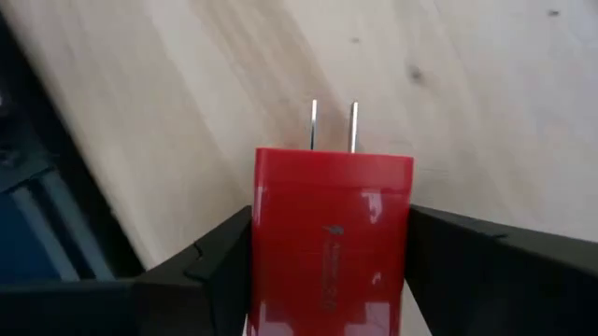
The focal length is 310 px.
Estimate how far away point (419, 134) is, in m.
0.111
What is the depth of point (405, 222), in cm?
8.7
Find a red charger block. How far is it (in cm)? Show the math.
Position in the image: (331, 206)
Edge pixels: (253, 241), (404, 249)
Apparent span = √((404 − 253)² + (249 − 241)²) = 151 px
Physical span ≈ 4.2 cm
Distance = focal length × physical span / apparent span = 310 × 4.2 / 151 = 8.6 cm
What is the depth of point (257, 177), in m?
0.084
